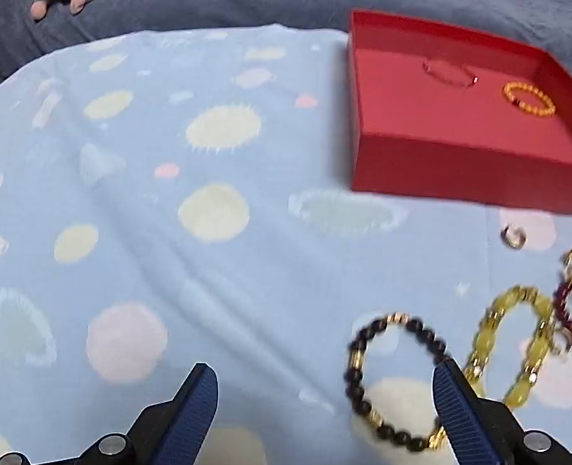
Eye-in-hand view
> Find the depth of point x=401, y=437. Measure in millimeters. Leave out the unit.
149
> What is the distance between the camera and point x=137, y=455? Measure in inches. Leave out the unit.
2.7
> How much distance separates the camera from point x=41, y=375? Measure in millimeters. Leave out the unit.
168
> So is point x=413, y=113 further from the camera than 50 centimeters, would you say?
no
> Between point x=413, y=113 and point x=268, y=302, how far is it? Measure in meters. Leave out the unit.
0.214
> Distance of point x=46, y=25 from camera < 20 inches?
no
